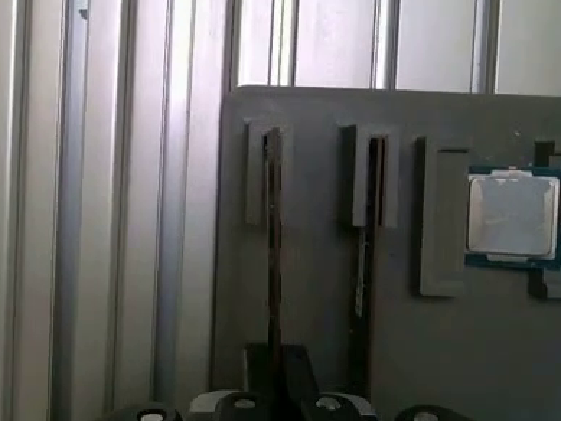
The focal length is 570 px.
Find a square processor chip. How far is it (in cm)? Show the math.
Position in the image: (515, 228)
Opposite edges: (514, 267), (518, 168)
Apparent size = sqrt((518 - 514)^2 + (267 - 168)^2) = 99 px
Physical size ≈ 3.7 cm
Distance = focal length * physical size / apparent size = 570 * 3.7 / 99 = 21.3 cm
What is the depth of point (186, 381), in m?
0.221
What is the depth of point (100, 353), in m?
0.221
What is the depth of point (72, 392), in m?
0.221
